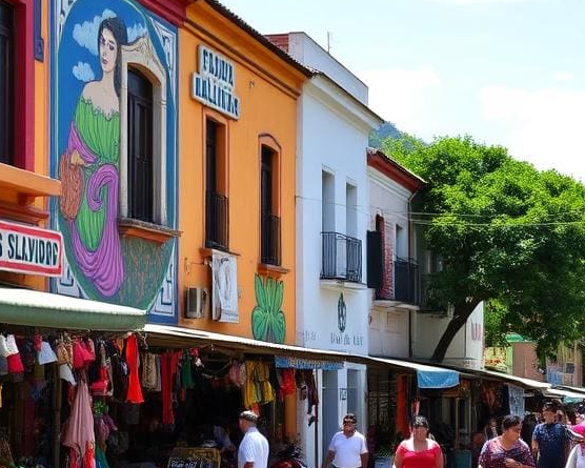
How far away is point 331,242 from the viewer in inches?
1106

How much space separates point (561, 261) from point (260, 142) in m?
13.3

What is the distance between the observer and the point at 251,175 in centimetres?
2376

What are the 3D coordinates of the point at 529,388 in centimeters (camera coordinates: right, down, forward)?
(673, 439, 3911)

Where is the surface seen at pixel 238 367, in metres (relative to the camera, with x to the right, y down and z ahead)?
(-0.77, 1.89, 19.46)

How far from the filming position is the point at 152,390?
17242 millimetres

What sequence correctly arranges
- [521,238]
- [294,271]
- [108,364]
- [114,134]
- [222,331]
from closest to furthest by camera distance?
[108,364]
[114,134]
[222,331]
[294,271]
[521,238]

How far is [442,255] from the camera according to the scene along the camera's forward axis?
118 feet

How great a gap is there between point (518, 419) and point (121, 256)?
19.2ft

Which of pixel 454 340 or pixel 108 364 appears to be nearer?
pixel 108 364

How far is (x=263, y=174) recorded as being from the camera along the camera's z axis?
82.0 feet

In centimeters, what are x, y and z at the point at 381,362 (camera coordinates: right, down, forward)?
(171, 247, 2645)

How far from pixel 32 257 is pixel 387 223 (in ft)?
63.1

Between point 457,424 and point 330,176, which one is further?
point 457,424

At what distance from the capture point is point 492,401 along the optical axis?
3756cm

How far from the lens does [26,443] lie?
15.8 m

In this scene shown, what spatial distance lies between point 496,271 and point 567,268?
1846 mm

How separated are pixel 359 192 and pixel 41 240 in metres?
15.7

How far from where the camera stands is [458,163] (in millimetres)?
37863

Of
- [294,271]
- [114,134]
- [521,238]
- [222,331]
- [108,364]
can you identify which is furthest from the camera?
[521,238]

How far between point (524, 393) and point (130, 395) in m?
30.6

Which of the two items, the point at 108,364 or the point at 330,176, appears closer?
the point at 108,364

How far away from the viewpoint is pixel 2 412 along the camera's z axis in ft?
51.1
